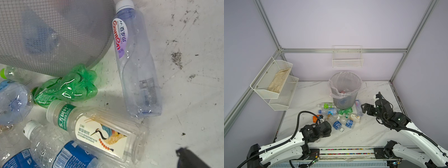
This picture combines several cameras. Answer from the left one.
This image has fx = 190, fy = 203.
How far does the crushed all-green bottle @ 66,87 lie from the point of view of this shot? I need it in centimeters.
29.7 cm from the camera.
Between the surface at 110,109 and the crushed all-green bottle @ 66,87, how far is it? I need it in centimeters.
I'd say 8.8 cm.
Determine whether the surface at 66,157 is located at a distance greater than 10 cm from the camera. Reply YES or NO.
YES
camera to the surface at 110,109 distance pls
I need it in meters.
The depth is 0.340 m.
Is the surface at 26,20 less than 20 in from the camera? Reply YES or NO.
YES
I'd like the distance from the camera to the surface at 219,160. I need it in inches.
The camera is 11.2 in from the surface at 219,160.
